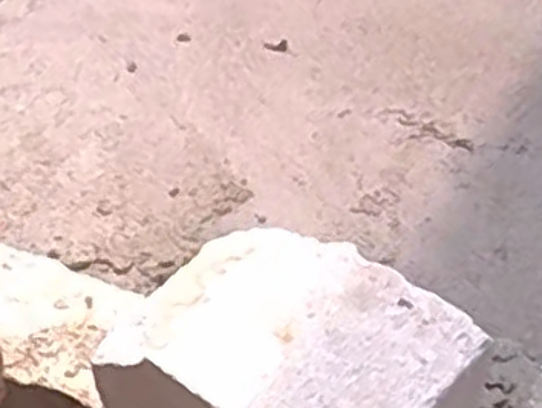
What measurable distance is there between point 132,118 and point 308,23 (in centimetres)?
25.6

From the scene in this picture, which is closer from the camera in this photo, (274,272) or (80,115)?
(274,272)

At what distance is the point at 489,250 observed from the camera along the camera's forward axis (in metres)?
0.734

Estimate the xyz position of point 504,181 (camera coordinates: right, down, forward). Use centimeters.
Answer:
(20.6, -2.0, 80.8)

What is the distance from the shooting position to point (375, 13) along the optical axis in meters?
1.057

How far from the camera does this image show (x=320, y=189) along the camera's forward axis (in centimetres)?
79.7

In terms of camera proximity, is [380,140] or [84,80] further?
[84,80]

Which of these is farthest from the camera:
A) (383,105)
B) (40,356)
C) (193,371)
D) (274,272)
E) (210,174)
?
(383,105)

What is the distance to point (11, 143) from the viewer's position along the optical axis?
2.837ft

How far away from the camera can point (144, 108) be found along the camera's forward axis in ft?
2.960

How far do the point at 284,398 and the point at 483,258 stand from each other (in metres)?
0.298

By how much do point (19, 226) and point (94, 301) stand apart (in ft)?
0.422

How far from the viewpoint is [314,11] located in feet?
3.460

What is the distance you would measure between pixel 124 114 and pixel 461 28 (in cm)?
39.2

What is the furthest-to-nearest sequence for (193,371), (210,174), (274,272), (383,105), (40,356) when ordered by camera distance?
(383,105) → (210,174) → (40,356) → (274,272) → (193,371)

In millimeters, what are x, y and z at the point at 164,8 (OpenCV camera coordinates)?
(-119, -218, 1047)

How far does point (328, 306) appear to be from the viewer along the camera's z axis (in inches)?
20.93

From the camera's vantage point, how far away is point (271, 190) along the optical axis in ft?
2.622

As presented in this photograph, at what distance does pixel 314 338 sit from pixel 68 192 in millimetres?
365

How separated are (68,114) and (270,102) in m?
0.194

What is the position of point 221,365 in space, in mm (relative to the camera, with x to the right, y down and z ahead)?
(-27, 88, 501)

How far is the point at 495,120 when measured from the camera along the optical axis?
2.912 ft
